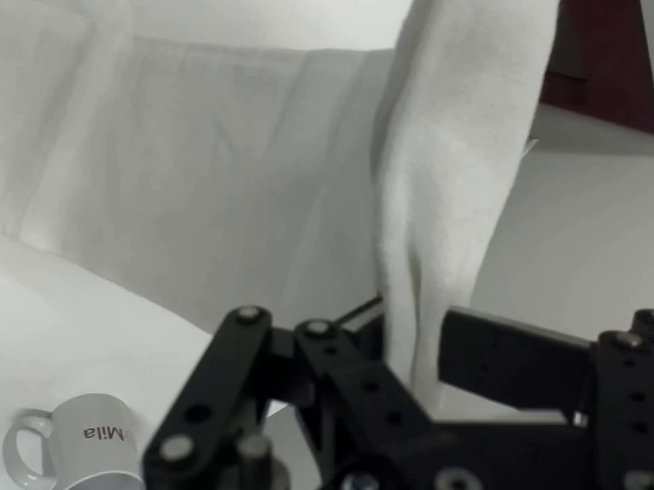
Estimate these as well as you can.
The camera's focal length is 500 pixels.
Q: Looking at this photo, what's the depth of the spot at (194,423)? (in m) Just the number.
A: 0.091
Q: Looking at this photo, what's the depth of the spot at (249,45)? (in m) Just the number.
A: 0.405
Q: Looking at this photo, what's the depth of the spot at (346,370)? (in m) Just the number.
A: 0.100
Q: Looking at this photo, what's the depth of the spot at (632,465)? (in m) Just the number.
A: 0.075
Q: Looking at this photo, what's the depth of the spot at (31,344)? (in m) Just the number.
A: 0.437
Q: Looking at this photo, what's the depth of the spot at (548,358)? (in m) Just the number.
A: 0.128
